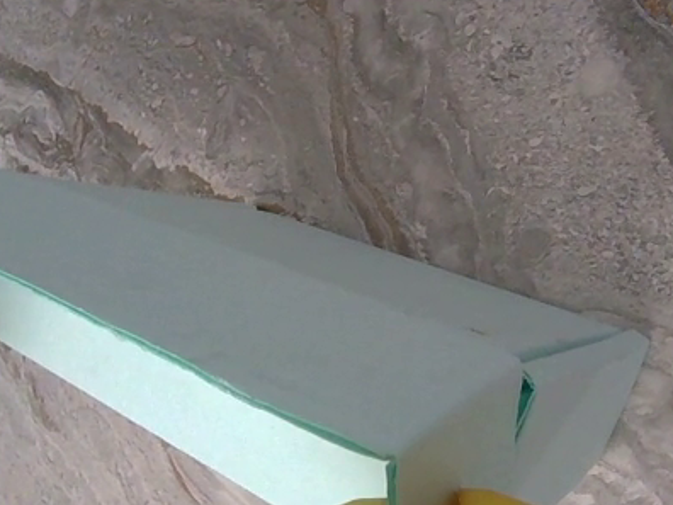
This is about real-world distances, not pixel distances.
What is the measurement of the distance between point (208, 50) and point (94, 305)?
0.638ft

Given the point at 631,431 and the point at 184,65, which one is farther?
the point at 184,65

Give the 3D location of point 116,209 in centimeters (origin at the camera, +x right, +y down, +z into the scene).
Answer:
(-5.2, -1.0, 16.5)

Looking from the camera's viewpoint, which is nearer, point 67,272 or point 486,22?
point 67,272

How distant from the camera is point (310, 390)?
0.09 meters

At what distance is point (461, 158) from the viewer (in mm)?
220

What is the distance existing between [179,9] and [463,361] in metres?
0.25

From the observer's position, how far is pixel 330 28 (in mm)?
254

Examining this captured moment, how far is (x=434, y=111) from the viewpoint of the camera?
8.93 inches

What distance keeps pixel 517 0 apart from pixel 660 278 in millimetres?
100

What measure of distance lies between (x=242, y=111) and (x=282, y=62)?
27 mm

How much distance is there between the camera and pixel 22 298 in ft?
0.54

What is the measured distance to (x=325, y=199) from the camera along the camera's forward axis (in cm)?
25.1

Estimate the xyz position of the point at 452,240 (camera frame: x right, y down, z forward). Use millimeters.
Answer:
(39, -4, 220)

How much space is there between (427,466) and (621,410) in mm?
120

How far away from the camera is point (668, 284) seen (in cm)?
18.1

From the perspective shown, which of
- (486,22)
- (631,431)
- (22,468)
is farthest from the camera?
(22,468)

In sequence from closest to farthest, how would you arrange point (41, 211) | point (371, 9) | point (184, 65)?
point (41, 211)
point (371, 9)
point (184, 65)

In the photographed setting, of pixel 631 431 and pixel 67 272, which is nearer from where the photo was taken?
pixel 67 272

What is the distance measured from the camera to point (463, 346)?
106mm

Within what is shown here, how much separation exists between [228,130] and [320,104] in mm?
46

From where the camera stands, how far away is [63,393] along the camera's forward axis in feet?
1.09

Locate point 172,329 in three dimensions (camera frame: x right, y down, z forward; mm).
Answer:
(-26, 12, 110)
